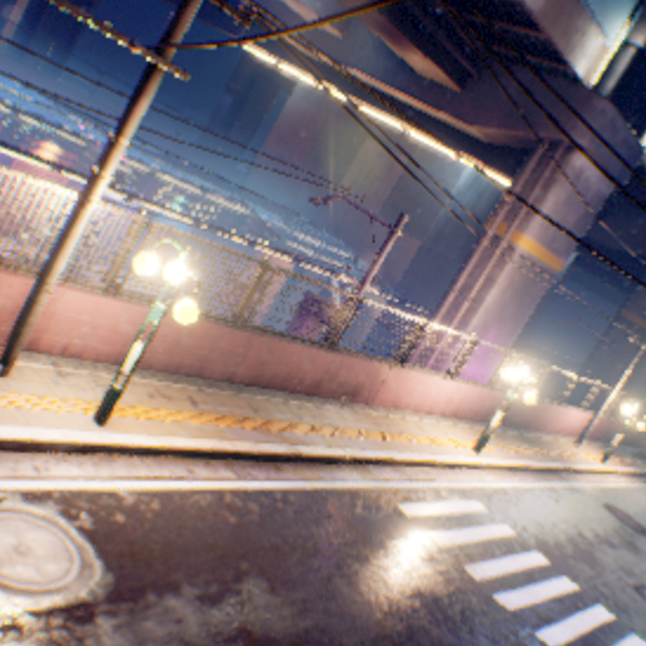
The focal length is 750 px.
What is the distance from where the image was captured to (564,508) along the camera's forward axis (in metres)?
18.2

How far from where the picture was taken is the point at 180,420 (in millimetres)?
10722

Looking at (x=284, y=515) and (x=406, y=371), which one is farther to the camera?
(x=406, y=371)

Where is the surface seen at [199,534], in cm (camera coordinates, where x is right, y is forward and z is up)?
(-137, 874, -241)

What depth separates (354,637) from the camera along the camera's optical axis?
839 centimetres

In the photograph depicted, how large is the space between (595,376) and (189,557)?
91.5ft

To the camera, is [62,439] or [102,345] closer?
[62,439]

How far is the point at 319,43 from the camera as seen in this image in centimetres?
2601

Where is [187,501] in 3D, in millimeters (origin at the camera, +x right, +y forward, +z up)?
(-1597, 9288, -2158)

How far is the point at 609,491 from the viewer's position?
74.7ft

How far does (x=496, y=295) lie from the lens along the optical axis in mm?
21240

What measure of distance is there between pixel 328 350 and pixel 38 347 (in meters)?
5.78

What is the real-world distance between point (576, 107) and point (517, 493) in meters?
10.4

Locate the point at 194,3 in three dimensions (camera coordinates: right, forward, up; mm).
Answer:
(-1360, 8371, 3477)

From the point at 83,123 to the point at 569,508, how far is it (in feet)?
66.1

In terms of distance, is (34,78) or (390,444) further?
(34,78)

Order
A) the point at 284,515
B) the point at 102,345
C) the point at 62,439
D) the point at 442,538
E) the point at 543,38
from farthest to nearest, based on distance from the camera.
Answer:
1. the point at 543,38
2. the point at 442,538
3. the point at 102,345
4. the point at 284,515
5. the point at 62,439

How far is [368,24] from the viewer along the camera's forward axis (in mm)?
20753

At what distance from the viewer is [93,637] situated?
6460 mm

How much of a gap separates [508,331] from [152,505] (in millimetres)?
16087

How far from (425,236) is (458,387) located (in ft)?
53.8

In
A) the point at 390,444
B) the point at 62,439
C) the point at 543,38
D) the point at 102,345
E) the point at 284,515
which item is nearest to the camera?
the point at 62,439

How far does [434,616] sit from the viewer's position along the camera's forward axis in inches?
385
